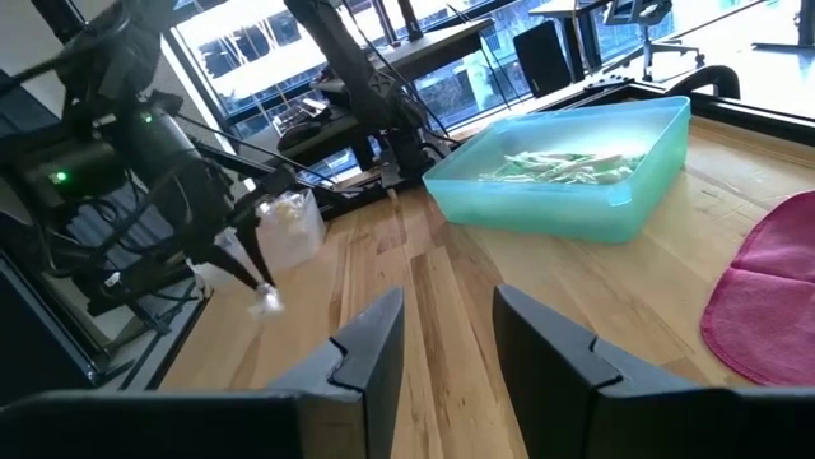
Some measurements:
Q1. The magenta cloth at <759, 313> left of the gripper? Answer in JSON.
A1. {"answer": false}

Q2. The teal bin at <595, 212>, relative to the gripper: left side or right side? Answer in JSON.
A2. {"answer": "right"}

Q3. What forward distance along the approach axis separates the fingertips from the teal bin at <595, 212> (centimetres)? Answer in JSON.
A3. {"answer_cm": 25.6}

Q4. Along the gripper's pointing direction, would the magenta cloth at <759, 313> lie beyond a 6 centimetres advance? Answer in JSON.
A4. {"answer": true}

